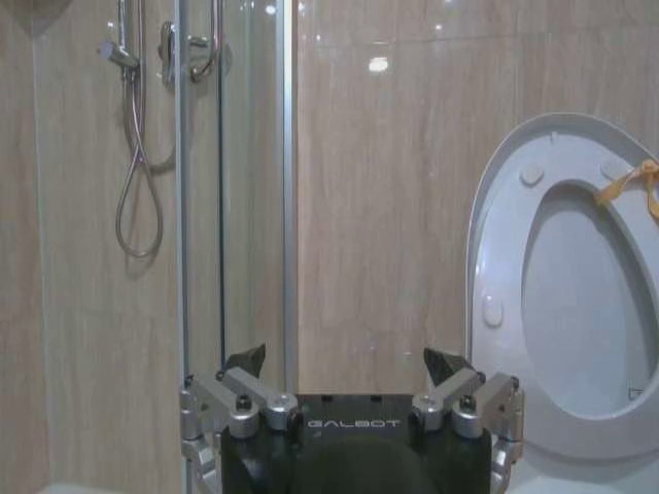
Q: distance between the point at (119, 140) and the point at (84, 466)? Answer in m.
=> 0.780
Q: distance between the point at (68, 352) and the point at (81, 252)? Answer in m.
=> 0.244
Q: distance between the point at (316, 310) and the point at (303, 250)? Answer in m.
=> 0.135
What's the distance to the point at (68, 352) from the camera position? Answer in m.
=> 1.062
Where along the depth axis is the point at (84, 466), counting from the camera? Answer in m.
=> 1.052
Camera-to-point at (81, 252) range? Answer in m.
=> 1.055
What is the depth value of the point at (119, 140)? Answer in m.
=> 1.033
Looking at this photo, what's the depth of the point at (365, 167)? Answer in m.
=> 0.940
